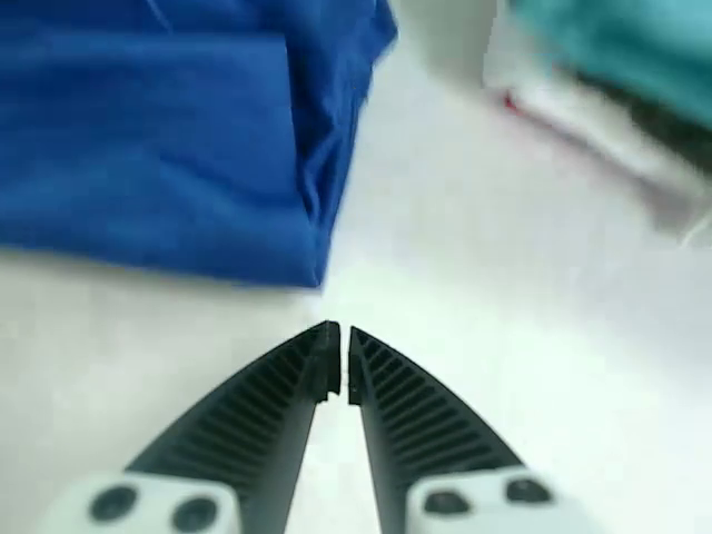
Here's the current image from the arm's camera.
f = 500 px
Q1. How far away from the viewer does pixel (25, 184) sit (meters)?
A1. That's 0.137 meters.

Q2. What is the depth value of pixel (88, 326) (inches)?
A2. Maybe 6.0 inches.

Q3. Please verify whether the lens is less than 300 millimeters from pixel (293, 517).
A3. Yes.

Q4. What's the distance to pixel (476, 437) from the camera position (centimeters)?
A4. Looks like 8.9 centimeters.

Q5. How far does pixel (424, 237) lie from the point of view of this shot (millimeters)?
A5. Its depth is about 161 millimeters.

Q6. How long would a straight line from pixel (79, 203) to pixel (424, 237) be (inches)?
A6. About 3.9 inches.

